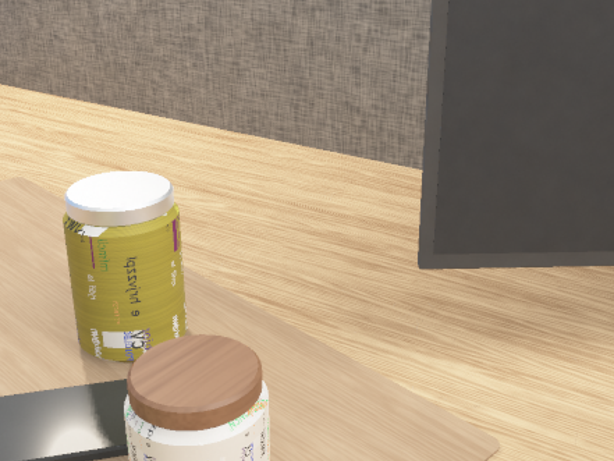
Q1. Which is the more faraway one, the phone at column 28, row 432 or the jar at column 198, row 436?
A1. the phone

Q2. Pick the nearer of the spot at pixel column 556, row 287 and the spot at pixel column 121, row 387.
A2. the spot at pixel column 121, row 387

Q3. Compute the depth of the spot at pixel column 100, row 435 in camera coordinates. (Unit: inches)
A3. about 21.0 inches

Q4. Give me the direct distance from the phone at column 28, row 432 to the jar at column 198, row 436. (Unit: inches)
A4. about 6.8 inches

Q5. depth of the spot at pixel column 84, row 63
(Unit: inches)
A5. about 49.5 inches

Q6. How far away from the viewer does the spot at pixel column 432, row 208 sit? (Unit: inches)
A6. about 20.9 inches

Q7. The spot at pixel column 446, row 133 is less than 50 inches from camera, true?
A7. yes

